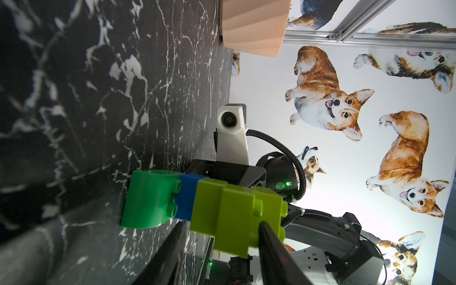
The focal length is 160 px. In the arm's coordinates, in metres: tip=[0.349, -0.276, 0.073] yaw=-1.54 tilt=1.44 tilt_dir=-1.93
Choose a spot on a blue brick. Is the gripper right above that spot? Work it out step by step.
Blue brick: at (188, 197)
Spot straight below the gripper: (223, 230)
Error right in the image ≈ 0.018 m, after correcting for the viewing angle (in raw pixels, the point is left of the landing spot)
Error up in the image ≈ -0.007 m, after correcting for the viewing angle (in raw pixels, the point is above the landing spot)
Image right, in the arm's axes = (cos(yaw), sin(yaw)) = (cos(-1.54), sin(-1.54)) = (0.031, -1.000)
Image up, in the arm's axes = (-sin(yaw), cos(yaw)) = (1.000, 0.031)
Move = error right × image right + error up × image up = 0.018 × (0.031, -1.000) + (-0.007) × (1.000, 0.031) = (-0.006, -0.018) m
New position = tip + move = (0.349, -0.276) + (-0.006, -0.018) = (0.343, -0.294) m
Distance to move = √((-0.006)² + (-0.018)²) = 0.019 m
Lined up (within 0.02 m)? 0.019 < 0.02, so yes
